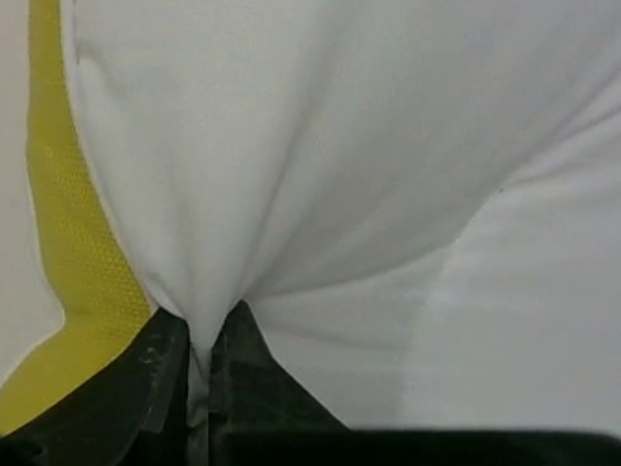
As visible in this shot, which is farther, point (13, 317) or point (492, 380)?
point (13, 317)

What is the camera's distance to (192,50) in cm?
15.1

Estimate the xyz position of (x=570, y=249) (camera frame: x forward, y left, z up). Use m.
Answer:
(0.219, -0.075, -0.005)

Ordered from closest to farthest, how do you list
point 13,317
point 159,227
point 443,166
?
point 159,227 → point 443,166 → point 13,317

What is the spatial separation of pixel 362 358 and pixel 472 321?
0.035 meters

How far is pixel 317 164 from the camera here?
168 millimetres

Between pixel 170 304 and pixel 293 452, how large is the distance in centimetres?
10.6

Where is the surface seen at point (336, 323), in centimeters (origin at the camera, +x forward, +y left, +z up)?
(20.2, -0.7, -2.5)

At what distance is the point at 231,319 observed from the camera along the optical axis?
129 mm

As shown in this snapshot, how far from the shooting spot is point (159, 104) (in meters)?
0.147

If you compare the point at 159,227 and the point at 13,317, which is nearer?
the point at 159,227

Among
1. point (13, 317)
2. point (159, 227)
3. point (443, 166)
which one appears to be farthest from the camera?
point (13, 317)

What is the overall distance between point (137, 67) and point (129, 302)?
0.163 feet

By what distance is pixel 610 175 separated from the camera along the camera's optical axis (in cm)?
21.7

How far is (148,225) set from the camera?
0.139 m

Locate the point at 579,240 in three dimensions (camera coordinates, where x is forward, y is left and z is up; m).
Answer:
(0.219, -0.078, -0.002)

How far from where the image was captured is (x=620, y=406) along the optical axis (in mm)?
231

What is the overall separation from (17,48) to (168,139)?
0.240 m

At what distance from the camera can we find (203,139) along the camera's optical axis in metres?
0.148

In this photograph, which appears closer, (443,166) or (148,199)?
(148,199)

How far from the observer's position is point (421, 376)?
0.211m

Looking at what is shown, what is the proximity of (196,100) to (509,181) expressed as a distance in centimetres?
10.2
